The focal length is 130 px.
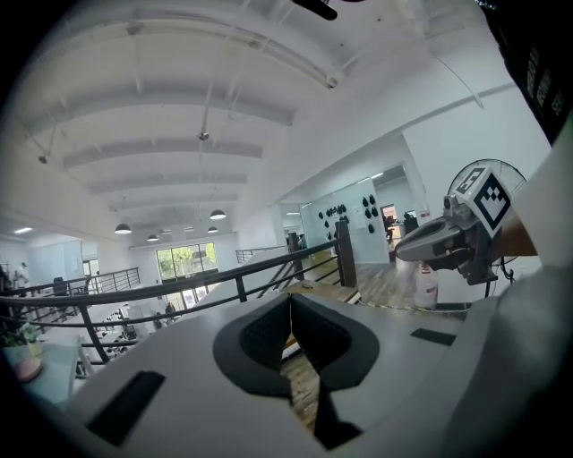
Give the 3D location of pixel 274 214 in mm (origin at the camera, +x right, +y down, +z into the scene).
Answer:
(-411, -433, 4185)

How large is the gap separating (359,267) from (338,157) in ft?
9.524

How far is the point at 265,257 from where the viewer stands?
280.8 centimetres

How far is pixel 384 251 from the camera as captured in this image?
10.108ft

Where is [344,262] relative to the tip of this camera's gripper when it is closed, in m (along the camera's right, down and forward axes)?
(0.839, 0.465, 1.794)

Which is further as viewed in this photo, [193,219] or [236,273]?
[193,219]

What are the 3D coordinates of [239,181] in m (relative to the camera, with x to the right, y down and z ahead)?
(-1.764, -1.727, 4.659)

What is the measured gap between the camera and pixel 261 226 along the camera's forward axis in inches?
179.71

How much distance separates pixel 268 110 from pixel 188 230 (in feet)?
18.592

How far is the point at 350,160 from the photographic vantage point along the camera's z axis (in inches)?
77.92

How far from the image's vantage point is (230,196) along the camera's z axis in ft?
18.121

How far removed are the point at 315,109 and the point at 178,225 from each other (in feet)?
21.239

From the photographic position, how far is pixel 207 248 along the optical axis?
19.689 ft

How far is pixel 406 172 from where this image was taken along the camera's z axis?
2.444m

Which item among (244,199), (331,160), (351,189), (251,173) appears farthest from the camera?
(244,199)

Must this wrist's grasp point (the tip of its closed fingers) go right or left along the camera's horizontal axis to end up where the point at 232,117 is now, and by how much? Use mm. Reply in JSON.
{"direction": "left", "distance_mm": 967}

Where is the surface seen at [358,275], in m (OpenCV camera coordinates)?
(1.629, 1.104, 2.804)

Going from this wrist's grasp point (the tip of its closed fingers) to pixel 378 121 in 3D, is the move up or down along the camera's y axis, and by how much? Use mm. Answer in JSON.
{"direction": "up", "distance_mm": 1416}

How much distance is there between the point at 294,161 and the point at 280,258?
216.8cm

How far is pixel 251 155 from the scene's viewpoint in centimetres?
349.0

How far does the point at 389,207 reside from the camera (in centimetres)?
562.1

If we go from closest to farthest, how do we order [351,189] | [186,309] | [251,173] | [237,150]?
1. [186,309]
2. [237,150]
3. [351,189]
4. [251,173]

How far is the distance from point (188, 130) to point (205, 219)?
437.9 cm

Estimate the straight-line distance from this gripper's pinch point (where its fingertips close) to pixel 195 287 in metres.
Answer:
1.093

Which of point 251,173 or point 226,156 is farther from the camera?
point 251,173

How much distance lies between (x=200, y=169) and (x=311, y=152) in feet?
10.933

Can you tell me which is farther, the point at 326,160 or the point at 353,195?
the point at 353,195
